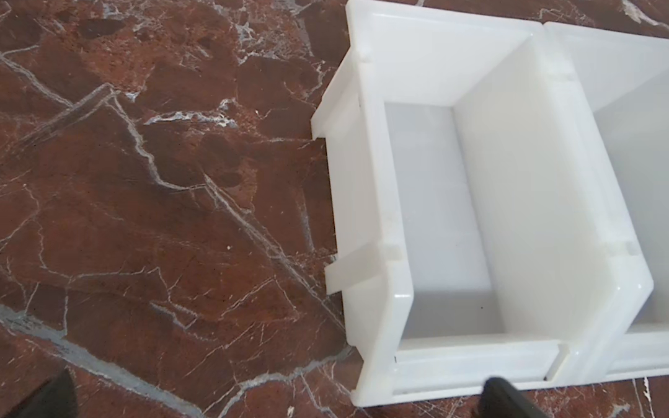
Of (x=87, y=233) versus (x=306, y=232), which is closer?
(x=87, y=233)

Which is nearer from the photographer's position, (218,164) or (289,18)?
(218,164)

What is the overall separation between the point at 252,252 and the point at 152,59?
0.430ft

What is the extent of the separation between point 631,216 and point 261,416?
274mm

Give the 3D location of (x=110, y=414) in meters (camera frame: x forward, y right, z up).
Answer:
(0.190, -0.105, -0.089)

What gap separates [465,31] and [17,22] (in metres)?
0.26

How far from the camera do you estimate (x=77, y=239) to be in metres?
0.20

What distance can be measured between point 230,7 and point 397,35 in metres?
0.12

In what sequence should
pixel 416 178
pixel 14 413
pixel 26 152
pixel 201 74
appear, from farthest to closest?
pixel 416 178 → pixel 201 74 → pixel 26 152 → pixel 14 413

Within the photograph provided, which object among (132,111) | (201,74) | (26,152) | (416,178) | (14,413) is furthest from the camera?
(416,178)

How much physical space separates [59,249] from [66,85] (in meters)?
0.09

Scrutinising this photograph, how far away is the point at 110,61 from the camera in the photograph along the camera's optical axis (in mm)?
233

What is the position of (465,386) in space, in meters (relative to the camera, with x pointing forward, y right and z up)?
(0.229, 0.062, -0.081)

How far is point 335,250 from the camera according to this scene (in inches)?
9.92

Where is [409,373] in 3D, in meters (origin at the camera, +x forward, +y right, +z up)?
(0.211, 0.033, -0.071)

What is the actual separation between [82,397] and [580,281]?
233 mm

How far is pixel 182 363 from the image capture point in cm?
20.6

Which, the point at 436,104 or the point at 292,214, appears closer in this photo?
the point at 292,214

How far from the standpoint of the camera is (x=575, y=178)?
0.22 m

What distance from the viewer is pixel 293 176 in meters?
0.26

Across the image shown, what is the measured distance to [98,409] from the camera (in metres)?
0.19

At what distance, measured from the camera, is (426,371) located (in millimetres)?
215

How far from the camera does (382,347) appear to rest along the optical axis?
191mm
